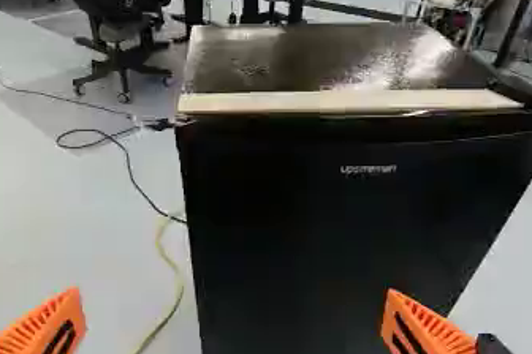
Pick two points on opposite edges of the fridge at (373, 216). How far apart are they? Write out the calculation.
True span: about 45.4 cm
Edge pixels: (188, 221), (512, 214)
Span in pixels = sqrt((512 - 188)^2 + (221 - 214)^2) = 324 px
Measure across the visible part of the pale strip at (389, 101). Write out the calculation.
True span: about 41.5 cm
Edge pixels: (179, 101), (512, 101)
Span in pixels = 512 - 179 = 333 px
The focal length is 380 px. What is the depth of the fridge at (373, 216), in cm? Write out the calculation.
Depth = focal length * true span / span in pixels = 380 * 45.4 / 324 = 53.2 cm
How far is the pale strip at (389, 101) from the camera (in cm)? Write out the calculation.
Depth = focal length * true span / span in pixels = 380 * 41.5 / 333 = 47.4 cm
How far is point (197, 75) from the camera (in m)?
0.542
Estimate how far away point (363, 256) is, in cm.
57.4
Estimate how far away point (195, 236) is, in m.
0.541
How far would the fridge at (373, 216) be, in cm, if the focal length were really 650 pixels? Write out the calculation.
Depth = focal length * true span / span in pixels = 650 * 45.4 / 324 = 91.1 cm
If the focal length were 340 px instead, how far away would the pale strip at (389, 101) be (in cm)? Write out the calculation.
Depth = focal length * true span / span in pixels = 340 * 41.5 / 333 = 42.4 cm
